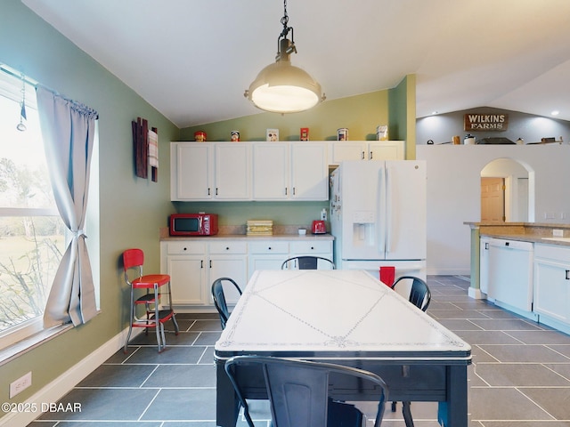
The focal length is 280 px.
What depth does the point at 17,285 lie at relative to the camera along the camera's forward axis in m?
1.70

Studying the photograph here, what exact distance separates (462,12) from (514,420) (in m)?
3.08

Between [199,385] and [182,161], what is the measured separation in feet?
8.81

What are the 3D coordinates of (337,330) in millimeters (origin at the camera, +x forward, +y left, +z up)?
(1044, -197, -444)

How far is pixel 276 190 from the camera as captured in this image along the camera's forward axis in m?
3.69

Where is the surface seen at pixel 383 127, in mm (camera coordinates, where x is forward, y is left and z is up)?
(3668, -1310, 1144)

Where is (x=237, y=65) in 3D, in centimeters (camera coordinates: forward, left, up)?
(265, 46, 143)

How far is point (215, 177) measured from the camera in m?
3.68

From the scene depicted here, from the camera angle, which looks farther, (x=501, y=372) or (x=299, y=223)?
(x=299, y=223)

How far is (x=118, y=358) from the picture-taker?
231 centimetres

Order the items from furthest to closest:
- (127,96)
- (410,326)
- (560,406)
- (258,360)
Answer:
(127,96) > (560,406) > (410,326) > (258,360)

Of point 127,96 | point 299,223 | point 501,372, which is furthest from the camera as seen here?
point 299,223

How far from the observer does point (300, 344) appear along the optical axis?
3.04 feet

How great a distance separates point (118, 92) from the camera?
252 centimetres

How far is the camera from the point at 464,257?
515 centimetres

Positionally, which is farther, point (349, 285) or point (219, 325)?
point (219, 325)

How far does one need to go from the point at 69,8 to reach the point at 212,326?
2851 millimetres

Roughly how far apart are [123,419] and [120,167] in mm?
1960

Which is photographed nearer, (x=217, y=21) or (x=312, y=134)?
(x=217, y=21)

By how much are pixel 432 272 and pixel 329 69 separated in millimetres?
4070

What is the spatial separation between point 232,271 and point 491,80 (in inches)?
184

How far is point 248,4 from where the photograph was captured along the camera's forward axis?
1922 millimetres

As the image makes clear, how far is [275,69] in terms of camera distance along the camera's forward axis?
1.38 m
